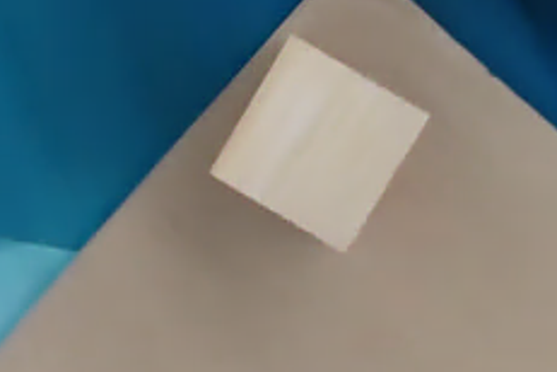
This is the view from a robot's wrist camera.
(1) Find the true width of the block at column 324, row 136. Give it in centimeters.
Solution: About 5.8 centimetres, judging by the image.
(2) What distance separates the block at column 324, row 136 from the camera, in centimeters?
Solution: The camera is 40.2 centimetres from the block at column 324, row 136.
